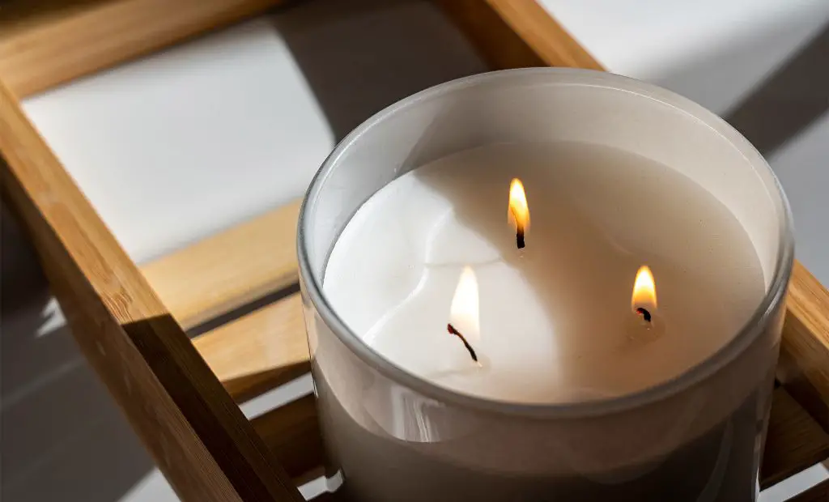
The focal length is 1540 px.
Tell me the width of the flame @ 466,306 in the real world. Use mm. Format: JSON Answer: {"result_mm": 6}
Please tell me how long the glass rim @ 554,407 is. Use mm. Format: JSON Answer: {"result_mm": 96}
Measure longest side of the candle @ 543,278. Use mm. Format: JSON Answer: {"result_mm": 98}
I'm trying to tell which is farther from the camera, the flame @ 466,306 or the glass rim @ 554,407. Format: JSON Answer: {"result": "flame"}
